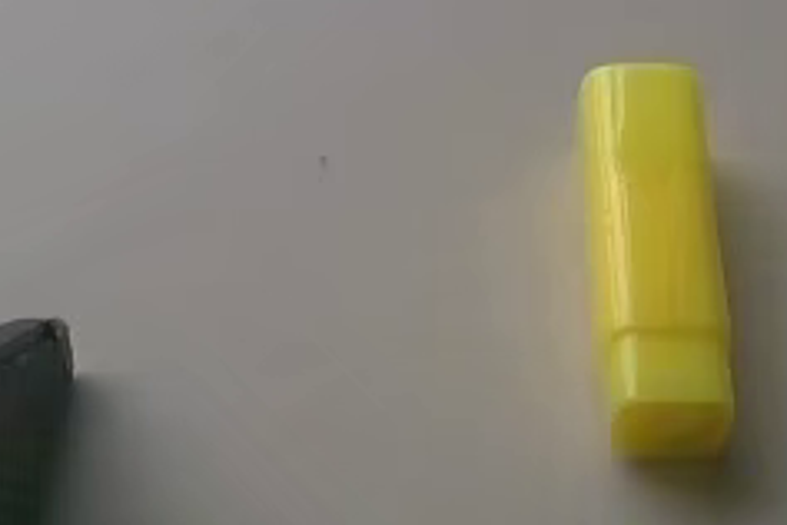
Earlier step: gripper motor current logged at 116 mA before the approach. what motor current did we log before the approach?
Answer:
The logged gripper motor current was 116 mA.
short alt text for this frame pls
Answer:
Yellow object on a grey surface
What's the depth to the cap at pixel column 655, row 257?
Answer:
9.5 cm
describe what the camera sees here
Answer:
A glossy yellow, roughly rectangular object with a narrower end lies on a plain grey surface, with the tip of a dark gripper finger at the left edge.
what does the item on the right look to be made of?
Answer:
Shiny plastic
